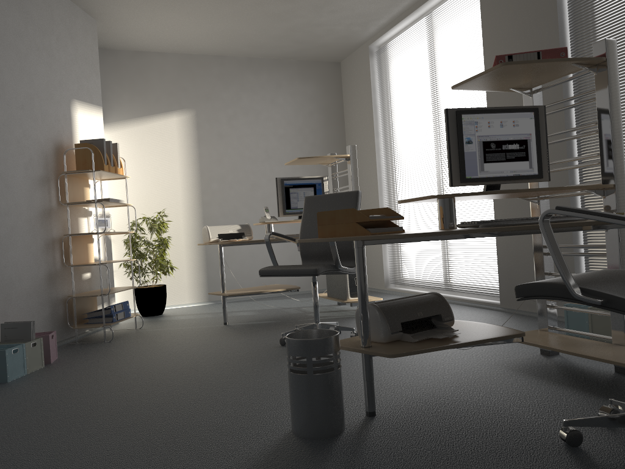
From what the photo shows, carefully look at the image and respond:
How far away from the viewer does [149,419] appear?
2.34 metres

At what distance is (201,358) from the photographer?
11.4 ft

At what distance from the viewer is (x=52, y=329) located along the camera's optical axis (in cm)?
426

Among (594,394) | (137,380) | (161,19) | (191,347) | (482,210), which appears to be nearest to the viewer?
(594,394)

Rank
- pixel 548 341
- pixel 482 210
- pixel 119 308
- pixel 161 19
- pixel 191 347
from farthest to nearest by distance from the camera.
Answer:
pixel 161 19 → pixel 482 210 → pixel 119 308 → pixel 191 347 → pixel 548 341

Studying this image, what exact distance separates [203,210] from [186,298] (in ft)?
3.50

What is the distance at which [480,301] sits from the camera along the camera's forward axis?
15.8ft

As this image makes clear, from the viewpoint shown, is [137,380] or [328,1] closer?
[137,380]

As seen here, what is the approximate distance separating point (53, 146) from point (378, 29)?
144 inches

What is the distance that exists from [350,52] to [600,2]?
3624 millimetres

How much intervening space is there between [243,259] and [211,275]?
0.43 metres

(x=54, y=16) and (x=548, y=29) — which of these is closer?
(x=548, y=29)

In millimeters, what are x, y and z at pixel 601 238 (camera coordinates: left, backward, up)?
(-1959, -3670, -27)

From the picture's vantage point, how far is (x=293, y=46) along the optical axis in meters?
6.45

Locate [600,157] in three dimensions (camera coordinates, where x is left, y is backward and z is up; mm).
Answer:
(-1367, -2566, 363)

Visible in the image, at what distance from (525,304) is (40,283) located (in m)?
3.78

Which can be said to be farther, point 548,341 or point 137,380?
point 137,380

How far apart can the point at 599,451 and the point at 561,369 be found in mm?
1003

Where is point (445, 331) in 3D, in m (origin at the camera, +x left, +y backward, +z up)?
(-0.57, -2.32, -0.42)

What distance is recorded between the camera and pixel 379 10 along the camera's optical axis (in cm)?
556

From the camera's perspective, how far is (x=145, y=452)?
6.46 ft

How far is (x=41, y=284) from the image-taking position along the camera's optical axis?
4.15 meters

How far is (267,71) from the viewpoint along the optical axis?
22.3 ft
